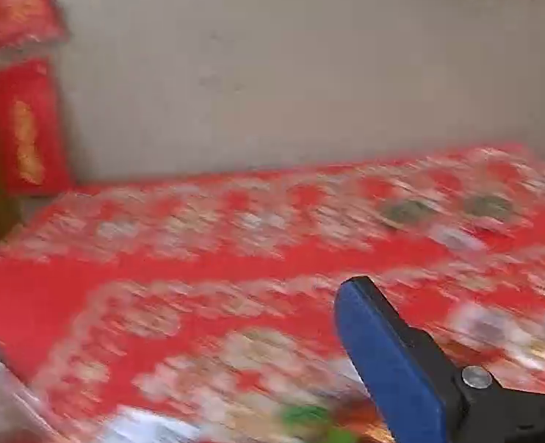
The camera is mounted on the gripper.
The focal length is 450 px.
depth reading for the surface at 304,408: 0.288m
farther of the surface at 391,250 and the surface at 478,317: The surface at 391,250
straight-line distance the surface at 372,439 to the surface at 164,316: 0.248m
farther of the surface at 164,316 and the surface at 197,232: The surface at 197,232
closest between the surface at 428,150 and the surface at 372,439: The surface at 372,439
